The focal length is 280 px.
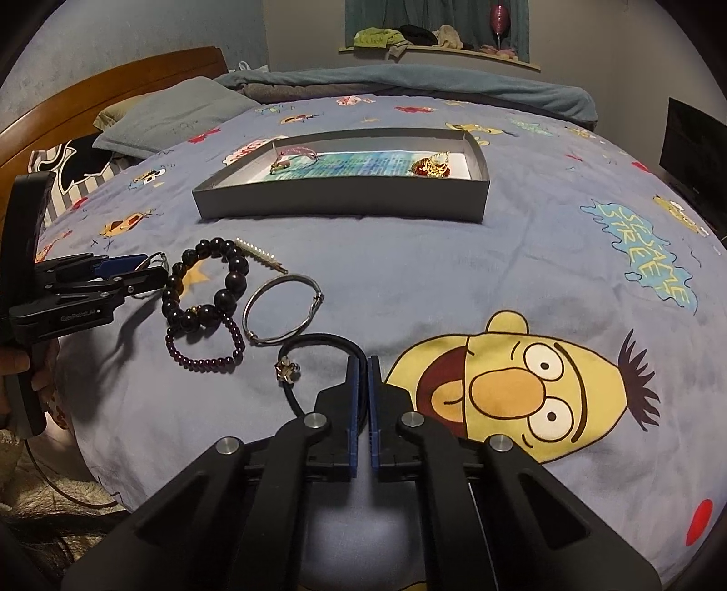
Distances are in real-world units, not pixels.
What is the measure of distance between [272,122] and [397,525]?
890mm

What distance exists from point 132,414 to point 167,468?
0.052 meters

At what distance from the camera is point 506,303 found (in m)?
0.136

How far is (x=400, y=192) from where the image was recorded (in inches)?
7.95

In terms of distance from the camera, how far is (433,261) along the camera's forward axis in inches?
6.58

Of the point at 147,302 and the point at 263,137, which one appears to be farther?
the point at 263,137

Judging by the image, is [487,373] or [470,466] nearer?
[470,466]

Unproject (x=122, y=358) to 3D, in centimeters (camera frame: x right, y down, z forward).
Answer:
(-17.7, 4.5, 14.9)

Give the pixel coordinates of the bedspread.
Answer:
(653,258)

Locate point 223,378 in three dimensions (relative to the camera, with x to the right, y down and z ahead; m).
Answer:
(-0.076, 0.045, 0.138)

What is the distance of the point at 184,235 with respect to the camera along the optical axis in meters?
0.248

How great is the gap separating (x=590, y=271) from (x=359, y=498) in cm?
20.0

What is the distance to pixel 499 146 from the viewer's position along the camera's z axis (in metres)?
0.364

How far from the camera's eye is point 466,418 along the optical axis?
106mm

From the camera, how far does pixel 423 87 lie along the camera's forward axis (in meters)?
0.902

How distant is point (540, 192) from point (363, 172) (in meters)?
0.201

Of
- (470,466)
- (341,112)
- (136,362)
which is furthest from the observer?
(341,112)

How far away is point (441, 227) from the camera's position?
0.195 meters
